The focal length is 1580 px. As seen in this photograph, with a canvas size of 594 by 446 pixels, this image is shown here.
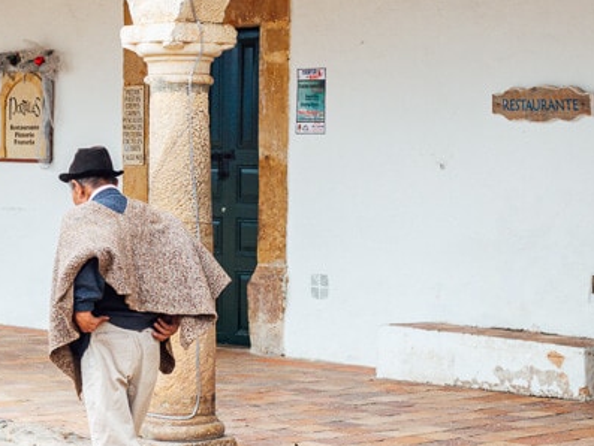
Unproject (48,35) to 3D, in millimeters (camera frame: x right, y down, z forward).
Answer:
(-1756, -1328, 11083)

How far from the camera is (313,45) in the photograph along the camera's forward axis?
31.0ft

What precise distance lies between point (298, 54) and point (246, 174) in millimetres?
942

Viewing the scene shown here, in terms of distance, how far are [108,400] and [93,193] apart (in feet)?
2.24

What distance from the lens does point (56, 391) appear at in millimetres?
8391

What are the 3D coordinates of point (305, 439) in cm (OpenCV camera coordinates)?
(4, 95, 703)

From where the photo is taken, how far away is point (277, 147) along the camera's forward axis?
9.62m

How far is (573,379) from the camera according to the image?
792 cm

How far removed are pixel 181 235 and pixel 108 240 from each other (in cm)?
34

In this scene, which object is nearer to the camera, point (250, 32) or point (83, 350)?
point (83, 350)

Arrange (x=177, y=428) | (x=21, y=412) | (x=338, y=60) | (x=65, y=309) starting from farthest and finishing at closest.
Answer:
1. (x=338, y=60)
2. (x=21, y=412)
3. (x=177, y=428)
4. (x=65, y=309)

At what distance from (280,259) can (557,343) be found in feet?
7.02

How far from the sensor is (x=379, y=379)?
28.9 feet

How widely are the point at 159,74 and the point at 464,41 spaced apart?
256cm

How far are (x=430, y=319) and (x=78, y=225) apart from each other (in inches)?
164

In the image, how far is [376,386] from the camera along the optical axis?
855cm

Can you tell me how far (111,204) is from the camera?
5132 mm

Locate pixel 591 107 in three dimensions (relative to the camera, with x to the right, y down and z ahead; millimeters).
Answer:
(1492, -591, 8159)

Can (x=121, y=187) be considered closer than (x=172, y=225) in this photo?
No

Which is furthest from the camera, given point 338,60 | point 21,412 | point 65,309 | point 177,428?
point 338,60

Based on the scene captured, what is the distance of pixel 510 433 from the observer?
23.5ft

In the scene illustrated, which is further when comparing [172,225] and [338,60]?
[338,60]

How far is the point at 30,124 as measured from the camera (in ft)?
36.9
